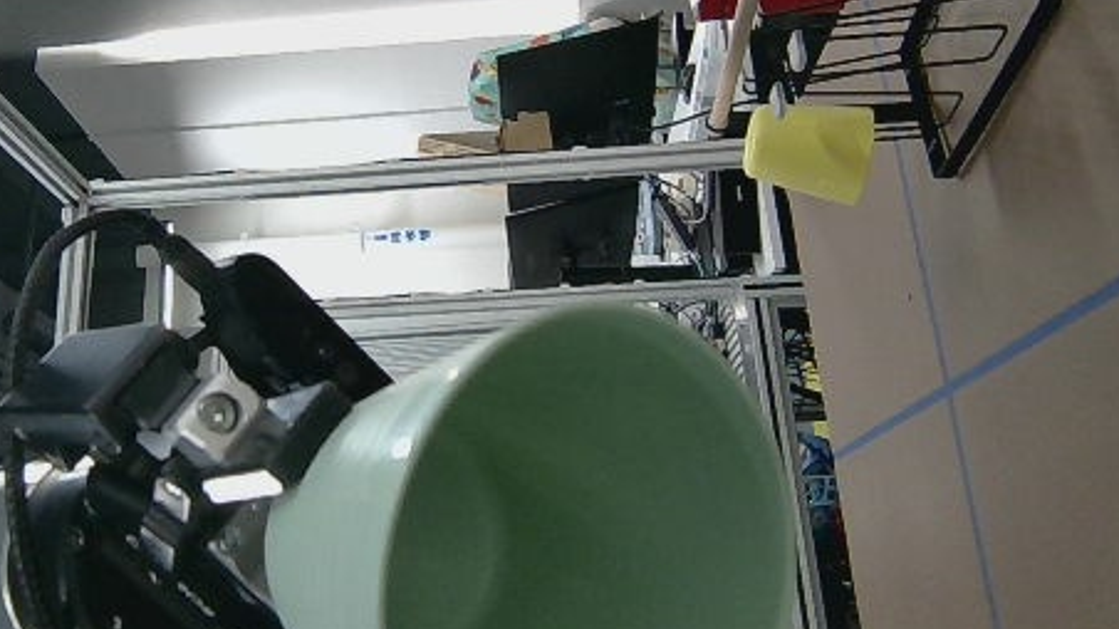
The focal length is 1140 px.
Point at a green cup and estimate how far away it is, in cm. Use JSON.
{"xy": [531, 555], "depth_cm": 28.0}
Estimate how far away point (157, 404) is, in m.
0.345
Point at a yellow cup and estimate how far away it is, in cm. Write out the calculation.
Position in the image: (818, 147)
Opposite edges: (746, 140), (871, 158)
Span in pixels = √((871 − 746)² + (158 − 140)²) = 126 px
Physical span ≈ 9.1 cm
Depth = focal length × physical span / span in pixels = 1140 × 9.1 / 126 = 82.3 cm
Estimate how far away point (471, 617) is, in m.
0.280
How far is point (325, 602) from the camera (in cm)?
20.7
